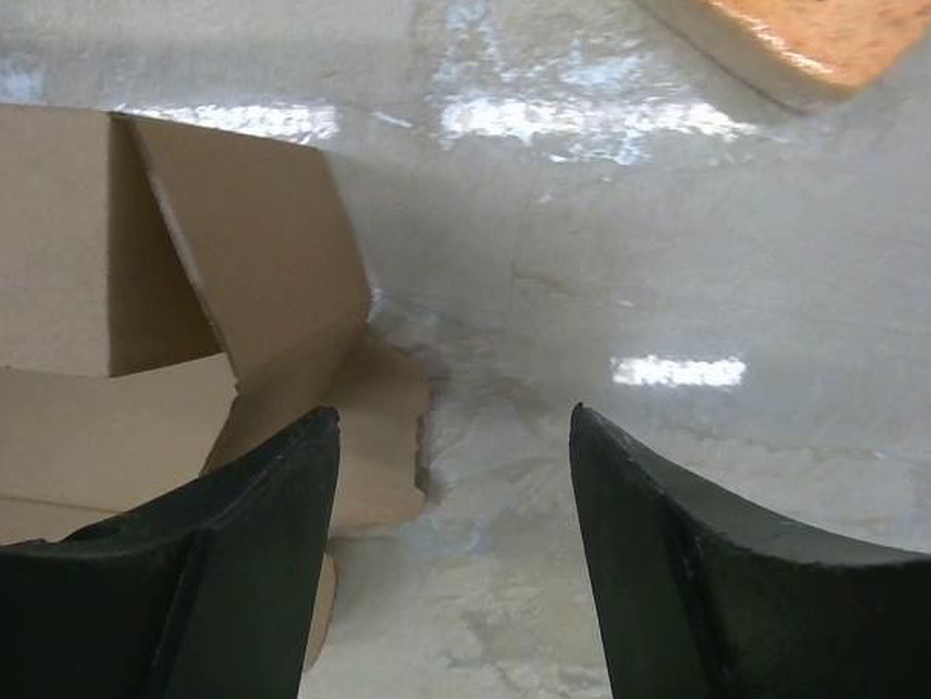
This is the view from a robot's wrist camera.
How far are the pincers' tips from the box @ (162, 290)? 7 cm.
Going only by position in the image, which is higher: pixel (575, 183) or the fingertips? Pixel (575, 183).
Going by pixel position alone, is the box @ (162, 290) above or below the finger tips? Above.
